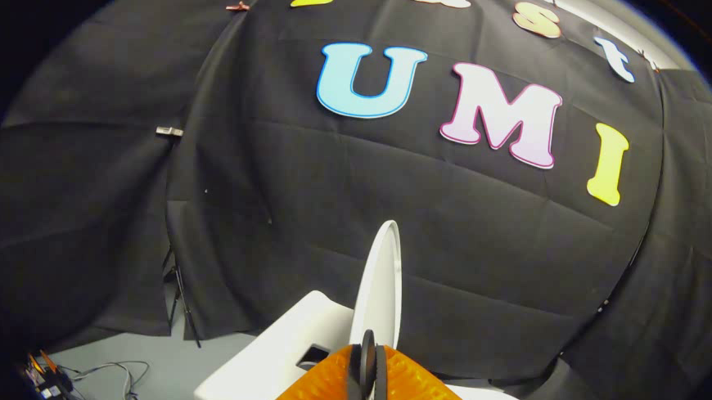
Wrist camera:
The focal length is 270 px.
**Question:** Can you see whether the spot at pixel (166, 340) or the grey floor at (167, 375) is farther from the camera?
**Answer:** spot at pixel (166, 340)

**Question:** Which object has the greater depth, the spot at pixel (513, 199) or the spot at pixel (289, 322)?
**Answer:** spot at pixel (513, 199)

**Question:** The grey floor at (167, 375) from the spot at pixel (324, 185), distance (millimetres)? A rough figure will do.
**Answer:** 1024

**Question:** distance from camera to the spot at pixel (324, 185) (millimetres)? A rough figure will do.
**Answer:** 732

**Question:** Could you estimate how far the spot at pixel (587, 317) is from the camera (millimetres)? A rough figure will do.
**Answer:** 585

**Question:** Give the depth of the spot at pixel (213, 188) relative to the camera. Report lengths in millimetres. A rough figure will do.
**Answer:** 813

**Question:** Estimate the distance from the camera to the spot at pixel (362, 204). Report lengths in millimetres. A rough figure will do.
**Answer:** 711

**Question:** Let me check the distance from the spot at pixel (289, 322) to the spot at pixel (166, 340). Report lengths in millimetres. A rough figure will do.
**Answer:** 970

